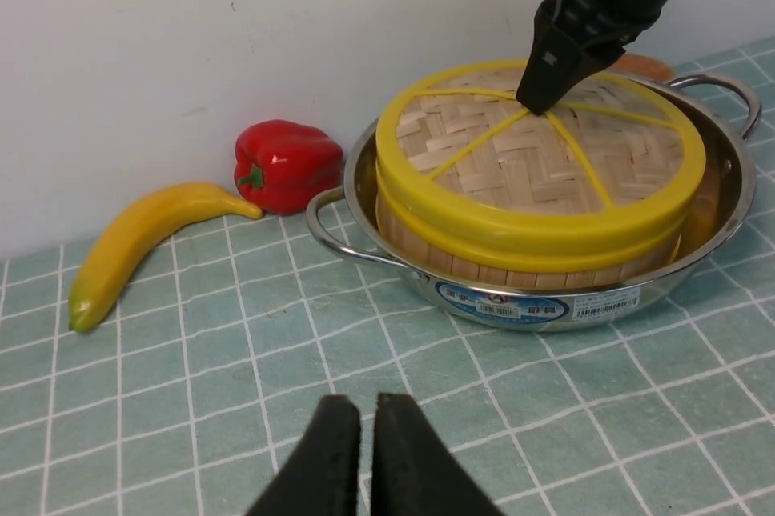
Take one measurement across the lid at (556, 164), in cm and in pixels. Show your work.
Actual size ≈ 21.2 cm
Edges: (379, 164), (704, 164)
Size in the image = 704 - 379 = 325 px
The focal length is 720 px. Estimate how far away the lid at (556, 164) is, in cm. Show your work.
Depth = focal length × actual size / size in the image = 720 × 21.2 / 325 = 47.0 cm
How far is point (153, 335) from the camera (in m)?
0.545
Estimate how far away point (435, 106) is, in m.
0.525
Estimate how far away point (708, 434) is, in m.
0.420
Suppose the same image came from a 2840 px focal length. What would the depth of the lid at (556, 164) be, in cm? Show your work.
Depth = focal length × actual size / size in the image = 2840 × 21.2 / 325 = 185.3 cm
